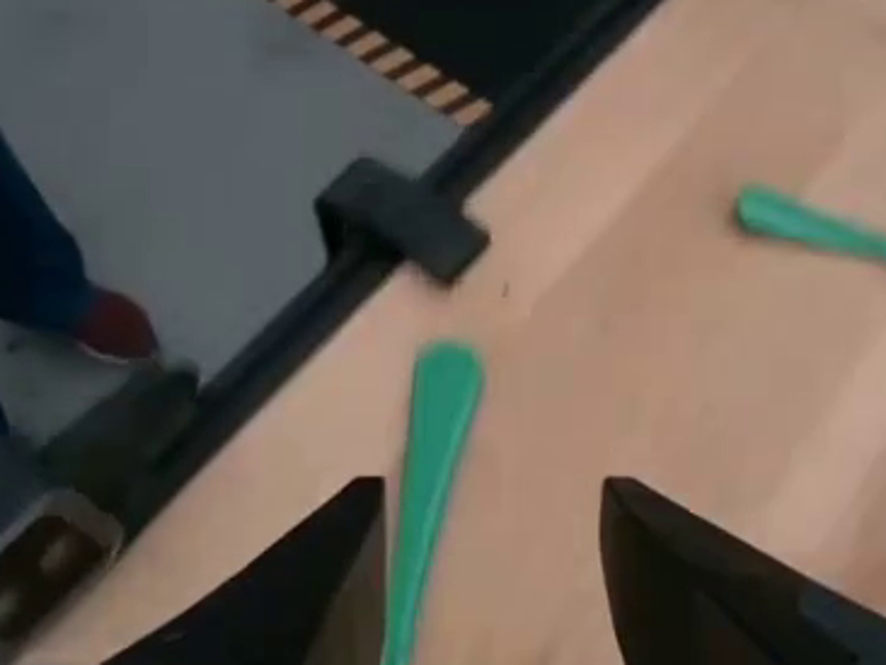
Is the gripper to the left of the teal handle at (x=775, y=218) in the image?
yes
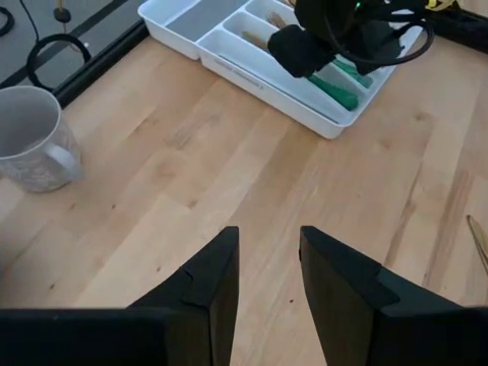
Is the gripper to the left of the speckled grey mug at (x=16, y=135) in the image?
no
